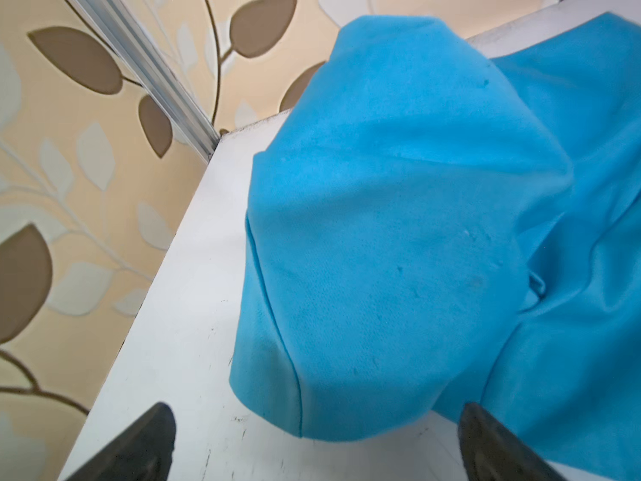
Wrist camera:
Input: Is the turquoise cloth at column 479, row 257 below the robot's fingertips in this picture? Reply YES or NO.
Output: NO
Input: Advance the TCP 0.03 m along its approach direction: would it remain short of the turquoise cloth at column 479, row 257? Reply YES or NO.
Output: YES
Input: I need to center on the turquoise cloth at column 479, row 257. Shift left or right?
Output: right
